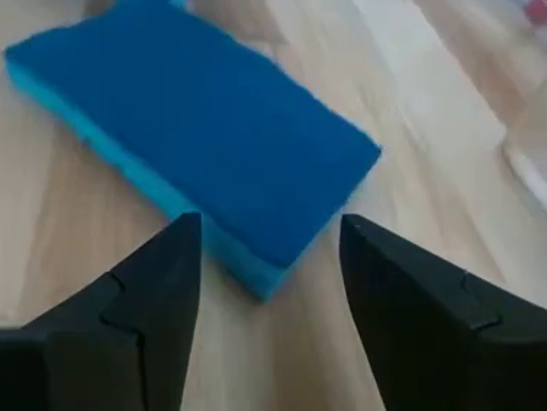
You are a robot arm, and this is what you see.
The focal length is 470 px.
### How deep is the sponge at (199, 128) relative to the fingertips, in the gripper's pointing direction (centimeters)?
3.8 cm.

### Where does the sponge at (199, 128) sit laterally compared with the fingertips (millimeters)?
Left: 19 mm.

